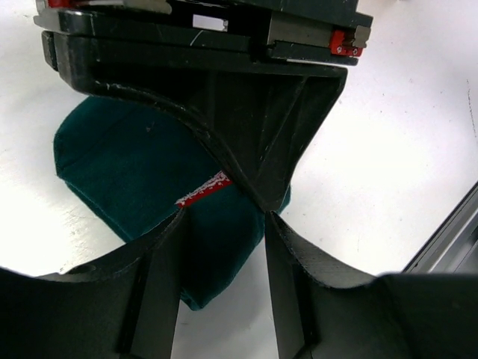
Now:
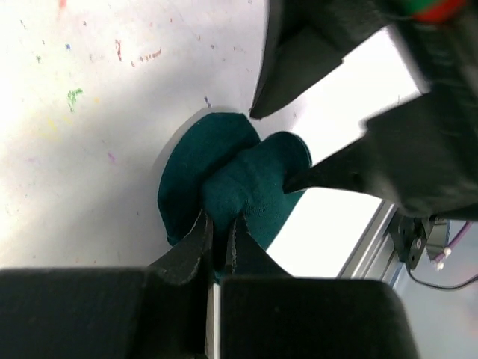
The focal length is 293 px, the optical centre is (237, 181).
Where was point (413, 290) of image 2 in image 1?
out of view
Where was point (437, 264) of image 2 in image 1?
out of view
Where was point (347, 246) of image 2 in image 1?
[417, 237]
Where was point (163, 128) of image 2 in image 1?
hidden
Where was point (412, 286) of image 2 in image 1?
out of view
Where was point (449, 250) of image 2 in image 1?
out of view
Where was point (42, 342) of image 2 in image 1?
on the gripper
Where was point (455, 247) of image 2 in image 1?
out of view
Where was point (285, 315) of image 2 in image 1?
on the gripper
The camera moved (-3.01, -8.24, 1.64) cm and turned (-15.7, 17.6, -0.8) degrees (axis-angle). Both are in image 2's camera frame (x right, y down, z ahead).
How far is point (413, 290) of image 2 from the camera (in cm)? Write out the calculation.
Match in image 1: out of view, so can't triangulate
Estimated depth ≈ 33.8 cm
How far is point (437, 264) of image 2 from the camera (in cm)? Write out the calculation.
Match in image 1: out of view, so can't triangulate
Estimated depth ≈ 38.2 cm
